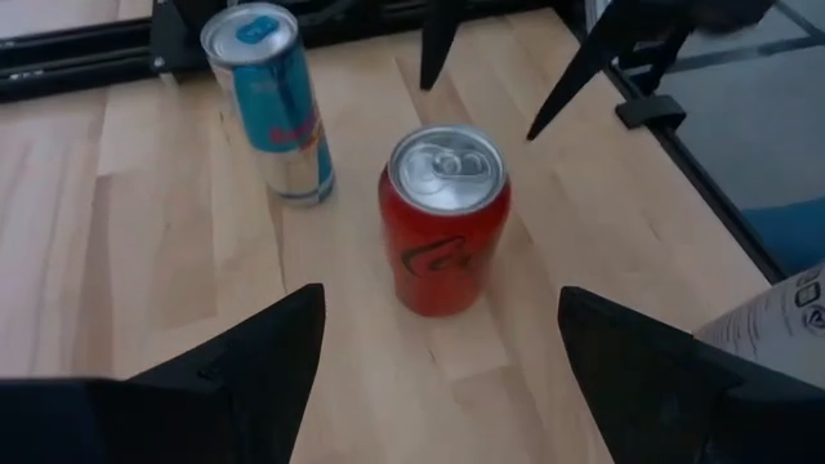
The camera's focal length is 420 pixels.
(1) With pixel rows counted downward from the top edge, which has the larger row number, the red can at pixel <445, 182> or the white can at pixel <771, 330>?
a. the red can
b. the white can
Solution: b
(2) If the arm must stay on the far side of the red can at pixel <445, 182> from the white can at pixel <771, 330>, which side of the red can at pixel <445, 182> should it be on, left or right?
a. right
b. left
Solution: b
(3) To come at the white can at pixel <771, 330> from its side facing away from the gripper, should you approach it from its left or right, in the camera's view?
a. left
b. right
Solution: b
